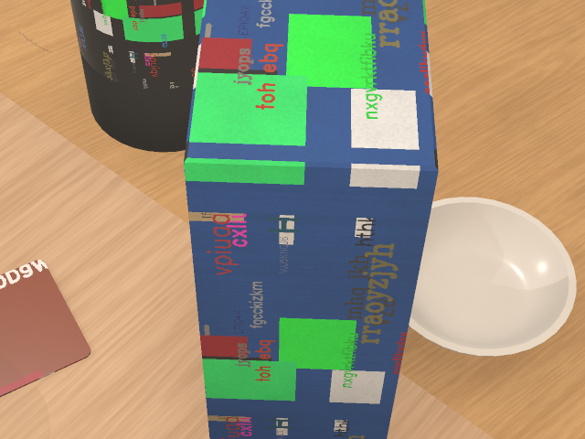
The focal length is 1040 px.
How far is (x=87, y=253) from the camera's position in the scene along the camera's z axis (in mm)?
440

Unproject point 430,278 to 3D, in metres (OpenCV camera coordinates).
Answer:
(0.057, 0.024, 0.431)

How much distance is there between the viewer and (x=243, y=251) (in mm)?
269

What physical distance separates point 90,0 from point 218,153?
7.89 inches

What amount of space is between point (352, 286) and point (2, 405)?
0.587 ft

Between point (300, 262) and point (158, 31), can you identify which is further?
point (158, 31)

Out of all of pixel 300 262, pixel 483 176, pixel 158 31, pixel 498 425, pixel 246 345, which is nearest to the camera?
pixel 300 262

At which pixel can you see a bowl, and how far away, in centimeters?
(490, 279), 43.1 centimeters

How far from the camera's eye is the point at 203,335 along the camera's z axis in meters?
0.301

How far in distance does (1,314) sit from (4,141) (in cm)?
9.7

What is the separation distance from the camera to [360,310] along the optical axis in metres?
0.288

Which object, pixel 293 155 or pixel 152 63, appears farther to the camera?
pixel 152 63

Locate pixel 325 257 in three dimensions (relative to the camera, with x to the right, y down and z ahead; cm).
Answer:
(0.9, 1.0, 27.0)

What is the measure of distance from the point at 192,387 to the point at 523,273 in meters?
0.145

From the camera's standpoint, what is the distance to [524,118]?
49.6 centimetres

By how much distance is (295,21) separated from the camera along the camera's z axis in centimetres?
27.3

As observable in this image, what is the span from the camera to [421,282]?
429 mm

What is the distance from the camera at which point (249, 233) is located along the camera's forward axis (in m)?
0.263
